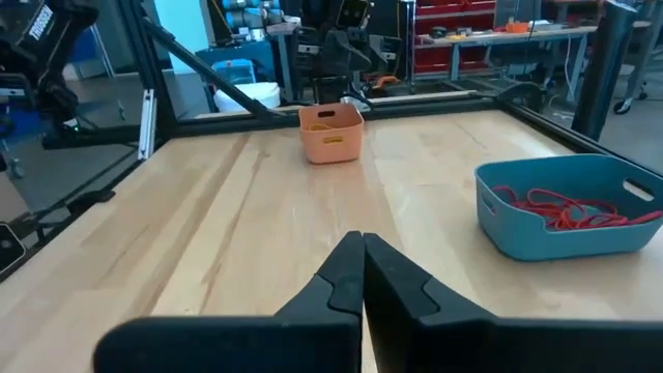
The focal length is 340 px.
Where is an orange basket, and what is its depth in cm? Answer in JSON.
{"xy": [329, 120], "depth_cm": 64.4}
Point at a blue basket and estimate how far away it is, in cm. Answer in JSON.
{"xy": [583, 176], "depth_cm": 36.2}
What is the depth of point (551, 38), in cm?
320.9
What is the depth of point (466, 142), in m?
0.574
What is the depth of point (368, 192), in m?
0.450
